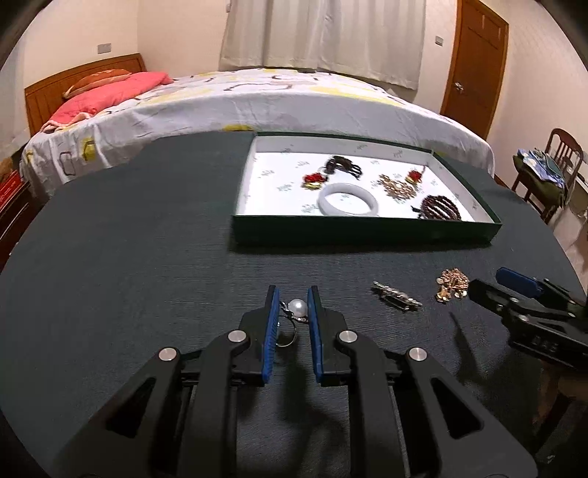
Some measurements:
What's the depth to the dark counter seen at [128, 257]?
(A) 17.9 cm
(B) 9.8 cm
(A) 17.9 cm
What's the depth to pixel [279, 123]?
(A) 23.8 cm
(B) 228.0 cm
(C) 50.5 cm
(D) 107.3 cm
(C) 50.5 cm
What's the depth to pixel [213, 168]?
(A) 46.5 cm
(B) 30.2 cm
(B) 30.2 cm
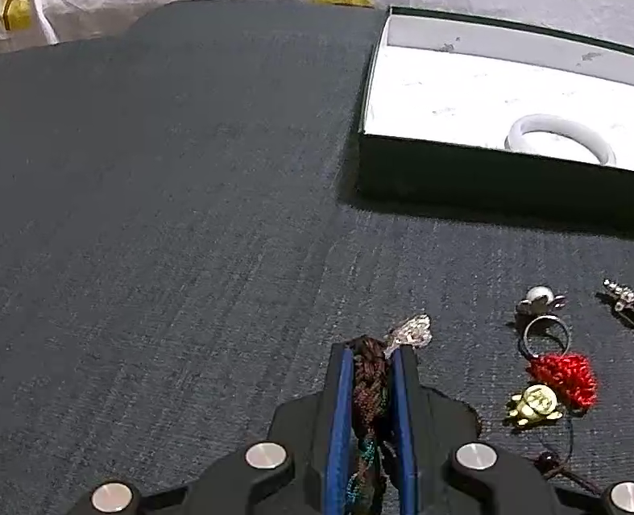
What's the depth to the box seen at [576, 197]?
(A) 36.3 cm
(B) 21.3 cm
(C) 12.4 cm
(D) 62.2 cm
(B) 21.3 cm
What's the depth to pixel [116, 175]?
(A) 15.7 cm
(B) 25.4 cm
(B) 25.4 cm
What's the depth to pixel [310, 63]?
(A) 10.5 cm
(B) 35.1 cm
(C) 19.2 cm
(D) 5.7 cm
(B) 35.1 cm
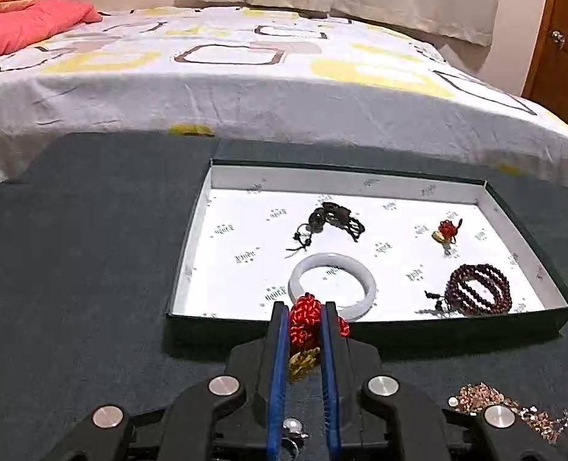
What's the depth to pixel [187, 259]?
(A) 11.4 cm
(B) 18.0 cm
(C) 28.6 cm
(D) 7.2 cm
(C) 28.6 cm
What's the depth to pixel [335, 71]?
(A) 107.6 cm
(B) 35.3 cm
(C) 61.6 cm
(C) 61.6 cm
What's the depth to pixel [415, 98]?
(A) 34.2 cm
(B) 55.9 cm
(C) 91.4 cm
(B) 55.9 cm
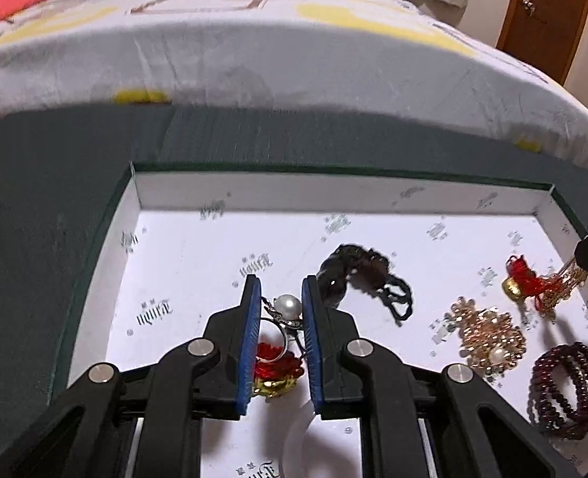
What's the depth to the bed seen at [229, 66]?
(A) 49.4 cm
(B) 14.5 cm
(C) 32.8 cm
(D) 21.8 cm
(C) 32.8 cm
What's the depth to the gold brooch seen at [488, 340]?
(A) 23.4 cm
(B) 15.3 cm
(B) 15.3 cm
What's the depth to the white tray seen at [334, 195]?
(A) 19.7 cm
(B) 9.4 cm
(A) 19.7 cm
